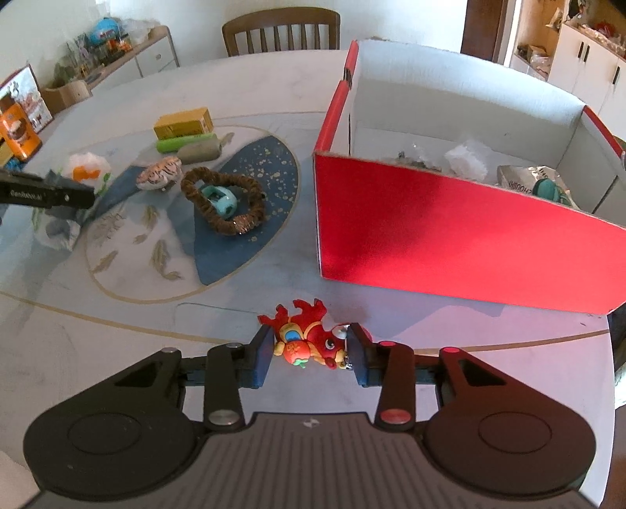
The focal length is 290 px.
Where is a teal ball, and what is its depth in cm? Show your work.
Position in the image: (220, 199)
Opposite edges: (212, 206), (231, 191)
Span in the image = sqrt((231 - 212)^2 + (206 - 191)^2) = 24 px
Real span: about 2.0 cm
Distance from the camera = focal length * real span / span in the image = 290 * 2.0 / 24 = 24.2 cm
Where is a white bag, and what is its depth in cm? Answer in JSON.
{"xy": [467, 158], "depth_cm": 23.1}
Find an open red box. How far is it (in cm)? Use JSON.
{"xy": [449, 234], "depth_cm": 13.5}
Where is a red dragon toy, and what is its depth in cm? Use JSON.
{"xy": [308, 336], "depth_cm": 14.0}
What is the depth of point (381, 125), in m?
0.298
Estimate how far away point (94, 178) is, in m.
0.235
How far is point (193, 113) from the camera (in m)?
0.304
